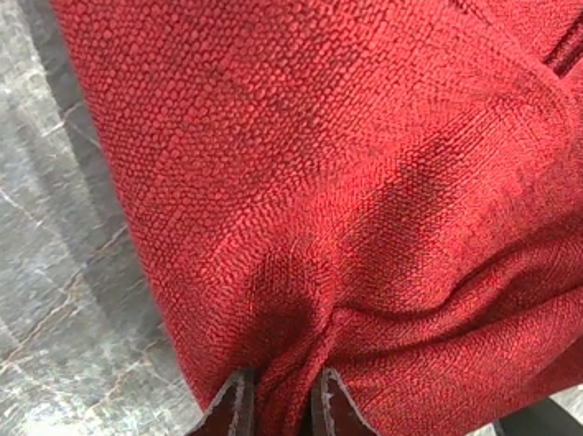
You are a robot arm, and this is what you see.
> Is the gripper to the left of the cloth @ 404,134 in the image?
Yes.
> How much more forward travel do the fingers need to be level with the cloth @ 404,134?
3.0 cm.
